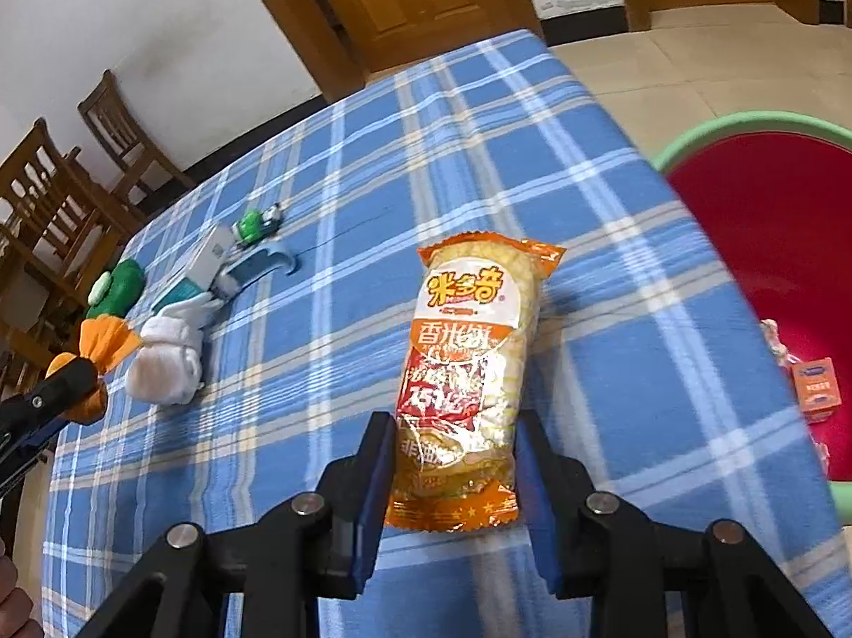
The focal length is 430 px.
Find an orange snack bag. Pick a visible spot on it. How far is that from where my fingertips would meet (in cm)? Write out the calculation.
Where the fingertips would meet: at (455, 432), depth ≈ 12.9 cm
Orange snack bag: at (479, 297), depth ≈ 13.1 cm
Ahead = object depth - fingertip depth = 13.1 - 12.9 = 0.2 cm
Right of the fingertips ≈ 0.7 cm
Down from the fingertips ≈ -4.2 cm
Distance = sqrt(ahead^2 + right^2 + down^2) = sqrt(0.2^2 + 0.7^2 + (-4.2)^2) = 4.3 cm
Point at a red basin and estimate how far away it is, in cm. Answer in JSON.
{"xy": [818, 240], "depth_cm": 24.1}
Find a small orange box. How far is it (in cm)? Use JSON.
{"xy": [814, 379], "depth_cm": 28.1}
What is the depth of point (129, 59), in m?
1.385
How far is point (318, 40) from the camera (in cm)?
154.6
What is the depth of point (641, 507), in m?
0.115
